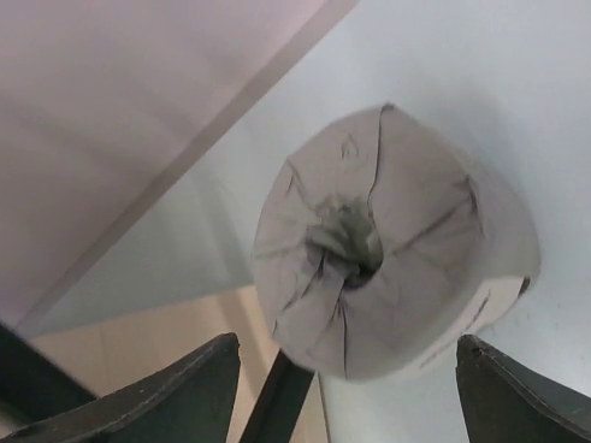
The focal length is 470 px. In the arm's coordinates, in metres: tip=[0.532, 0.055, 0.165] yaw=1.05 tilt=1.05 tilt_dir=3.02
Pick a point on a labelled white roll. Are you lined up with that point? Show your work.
Labelled white roll: at (394, 247)
Spot straight below the gripper: (400, 339)
Error right in the picture: about 0.000 m
Error up in the picture: about 0.034 m
Picture right, in the arm's axes = (cos(yaw), sin(yaw)) = (cos(1.05), sin(1.05)) = (0.498, 0.867)
Picture up, in the arm's axes = (-sin(yaw), cos(yaw)) = (-0.867, 0.498)
Move = error right * picture right + error up * picture up = 0.000 * (0.498, 0.867) + 0.034 * (-0.867, 0.498) = (-0.029, 0.017) m
New position = tip + move = (0.532, 0.055) + (-0.029, 0.017) = (0.503, 0.072) m
Length of the move = sqrt((-0.029)^2 + 0.017^2) = 0.034 m
Lined up (within 0.02 m)? 0.034 >= 0.02, so no
